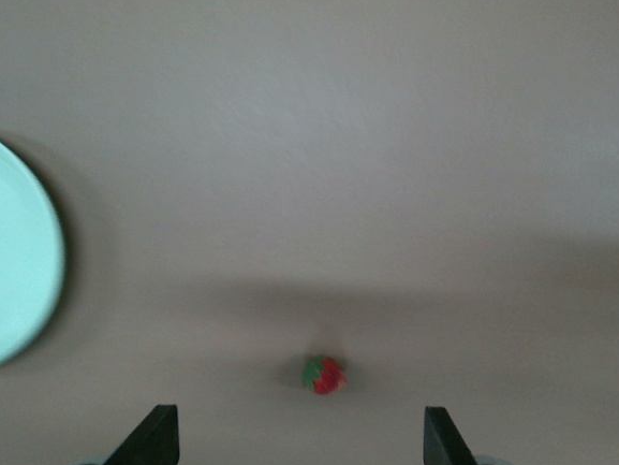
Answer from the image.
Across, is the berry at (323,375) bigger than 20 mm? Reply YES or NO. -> YES
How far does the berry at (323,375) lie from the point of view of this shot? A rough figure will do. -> 0.33 m
